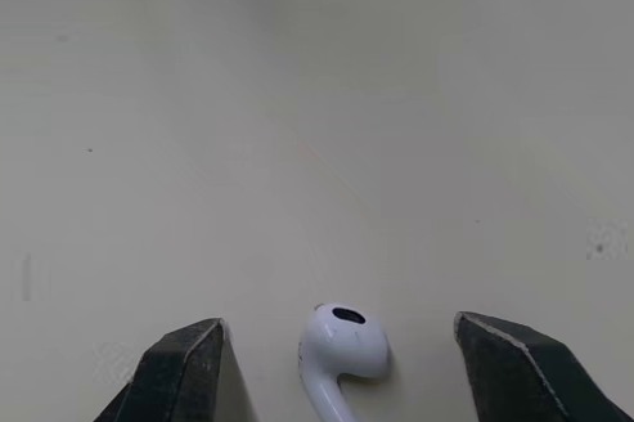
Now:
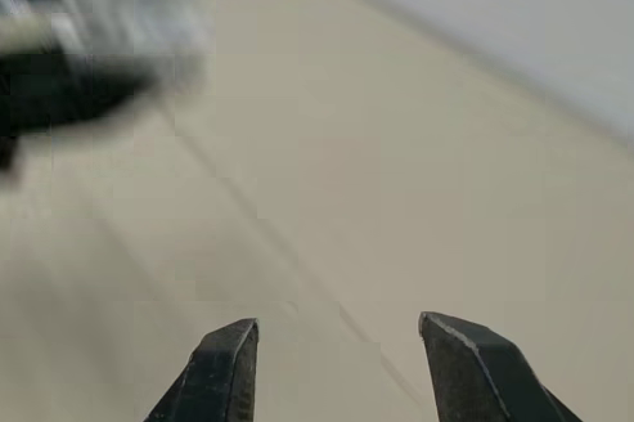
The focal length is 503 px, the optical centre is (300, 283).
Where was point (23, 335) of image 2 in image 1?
out of view
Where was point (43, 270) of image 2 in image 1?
out of view
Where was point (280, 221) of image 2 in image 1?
out of view
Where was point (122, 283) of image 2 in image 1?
out of view
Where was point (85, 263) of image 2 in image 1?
out of view
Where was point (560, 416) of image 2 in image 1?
on the gripper
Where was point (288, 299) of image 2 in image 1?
out of view
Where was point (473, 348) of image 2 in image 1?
on the gripper
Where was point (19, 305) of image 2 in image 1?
out of view
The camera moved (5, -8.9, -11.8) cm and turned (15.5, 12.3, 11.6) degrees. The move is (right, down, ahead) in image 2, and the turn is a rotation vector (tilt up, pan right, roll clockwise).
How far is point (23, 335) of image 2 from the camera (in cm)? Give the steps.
In image 1: out of view, so can't triangulate
Estimated depth ≈ 29.0 cm
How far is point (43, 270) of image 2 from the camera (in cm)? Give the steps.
In image 1: out of view, so can't triangulate
Estimated depth ≈ 32.0 cm
